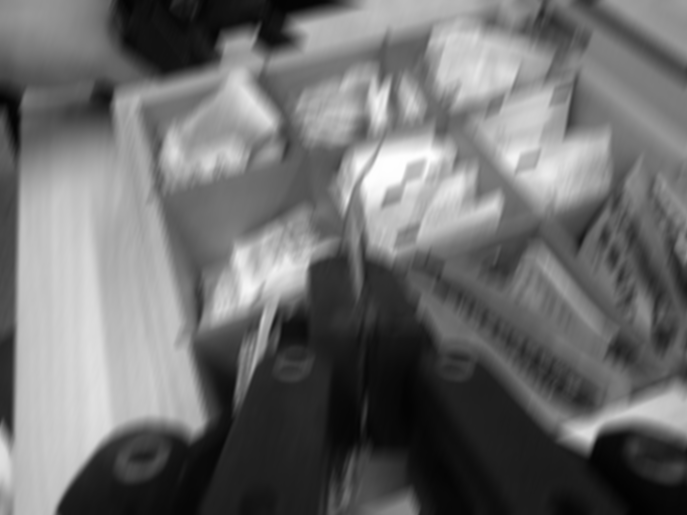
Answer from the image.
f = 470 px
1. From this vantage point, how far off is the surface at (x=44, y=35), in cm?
about 25.9 cm
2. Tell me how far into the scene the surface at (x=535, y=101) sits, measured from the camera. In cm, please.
about 23.0 cm
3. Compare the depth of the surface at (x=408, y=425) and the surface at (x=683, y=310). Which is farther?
the surface at (x=683, y=310)
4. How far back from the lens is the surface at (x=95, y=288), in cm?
about 24.9 cm
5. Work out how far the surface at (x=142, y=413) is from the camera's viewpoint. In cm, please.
about 21.1 cm
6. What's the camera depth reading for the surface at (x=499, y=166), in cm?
about 19.9 cm
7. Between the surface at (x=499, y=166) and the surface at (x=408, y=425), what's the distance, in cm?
about 14.6 cm
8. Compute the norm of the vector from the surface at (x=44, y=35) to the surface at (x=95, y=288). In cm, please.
about 15.3 cm
